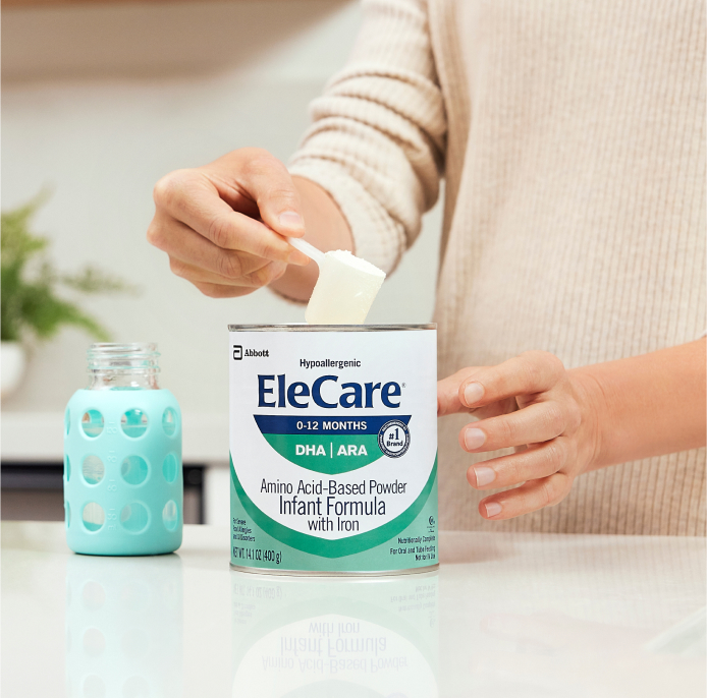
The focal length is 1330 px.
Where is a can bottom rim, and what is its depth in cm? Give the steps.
Location: (330, 573)
Endpoints: (230, 567), (436, 569)
Span in the image = sqrt((436 - 230)**2 + (569 - 567)**2) = 206 px
Real span ~ 10.2 cm
Depth = focal length * real span / span in the image = 1330 * 10.2 / 206 = 65.9 cm
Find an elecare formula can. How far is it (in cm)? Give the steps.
Location: (334, 449)
Endpoints: (328, 325), (336, 573)
Span in the image = sqrt((336 - 328)**2 + (573 - 325)**2) = 248 px
Real span ~ 12.2 cm
Depth = focal length * real span / span in the image = 1330 * 12.2 / 248 = 65.4 cm
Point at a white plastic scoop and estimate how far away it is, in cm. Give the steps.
Location: (340, 286)
Endpoints: (297, 237), (362, 323)
Span in the image = sqrt((362 - 297)**2 + (323 - 237)**2) = 108 px
Real span ~ 5.7 cm
Depth = focal length * real span / span in the image = 1330 * 5.7 / 108 = 70.2 cm
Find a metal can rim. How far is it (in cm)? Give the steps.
Location: (328, 327)
Endpoints: (228, 329), (436, 327)
Span in the image = sqrt((436 - 228)**2 + (329 - 327)**2) = 208 px
Real span ~ 10.2 cm
Depth = focal length * real span / span in the image = 1330 * 10.2 / 208 = 65.2 cm
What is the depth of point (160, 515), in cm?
72.6
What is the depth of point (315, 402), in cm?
65.0
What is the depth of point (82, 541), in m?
0.729
